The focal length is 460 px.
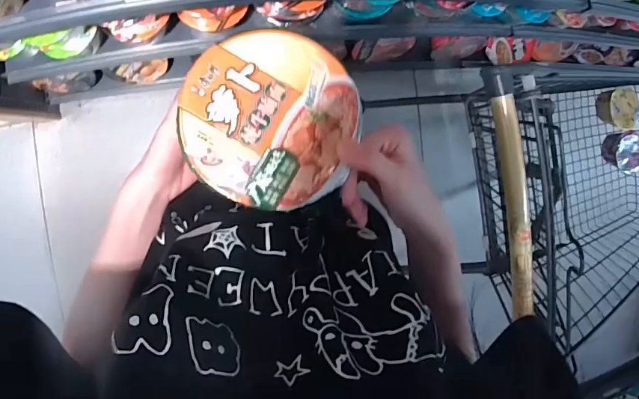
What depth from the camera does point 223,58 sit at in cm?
32.0

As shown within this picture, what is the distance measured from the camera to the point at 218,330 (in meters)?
0.258

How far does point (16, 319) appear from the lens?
0.279m

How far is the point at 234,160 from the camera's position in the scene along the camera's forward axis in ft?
1.051

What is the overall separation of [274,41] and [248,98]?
0.048 metres

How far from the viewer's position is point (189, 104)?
31.3cm

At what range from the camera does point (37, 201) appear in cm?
117.0

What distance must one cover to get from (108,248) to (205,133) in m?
0.151

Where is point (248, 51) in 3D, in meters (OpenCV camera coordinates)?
(-0.050, -0.109, 0.324)

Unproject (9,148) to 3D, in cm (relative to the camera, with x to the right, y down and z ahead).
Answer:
(-90.5, -15.4, 112.9)

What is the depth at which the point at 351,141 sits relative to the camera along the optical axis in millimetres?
338

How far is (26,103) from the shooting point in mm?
952

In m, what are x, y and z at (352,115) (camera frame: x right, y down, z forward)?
(0.025, -0.062, 0.339)

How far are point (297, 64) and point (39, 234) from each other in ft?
3.898

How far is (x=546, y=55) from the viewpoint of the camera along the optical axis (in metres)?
1.291
